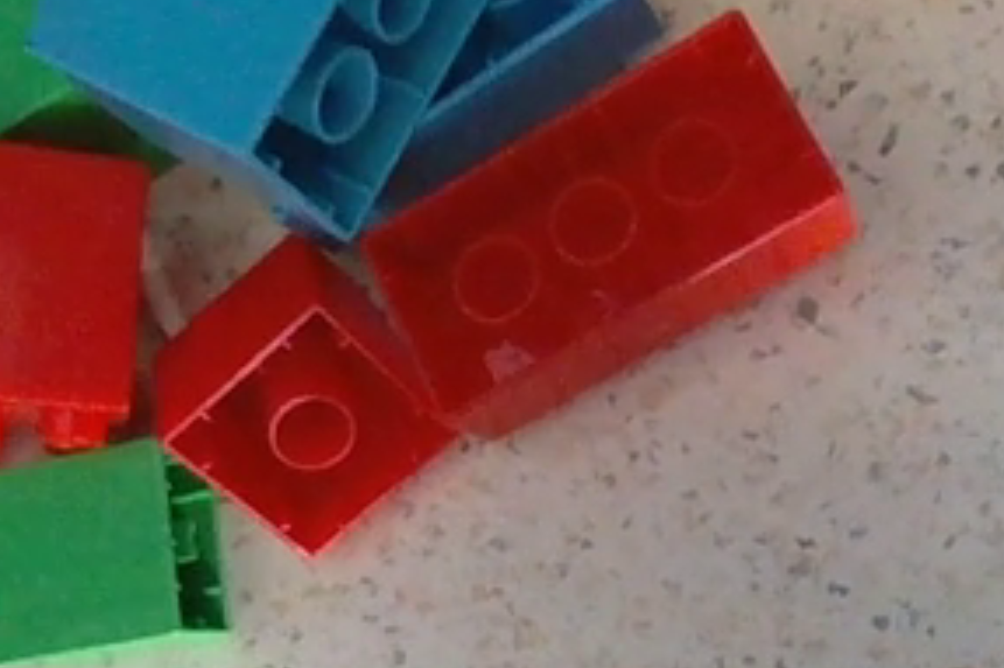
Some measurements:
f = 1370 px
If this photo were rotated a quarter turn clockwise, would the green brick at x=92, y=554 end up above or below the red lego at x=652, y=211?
above
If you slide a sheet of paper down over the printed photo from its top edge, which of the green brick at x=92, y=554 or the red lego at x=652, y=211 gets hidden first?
the red lego
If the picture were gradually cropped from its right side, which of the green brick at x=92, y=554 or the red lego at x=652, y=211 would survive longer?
the green brick
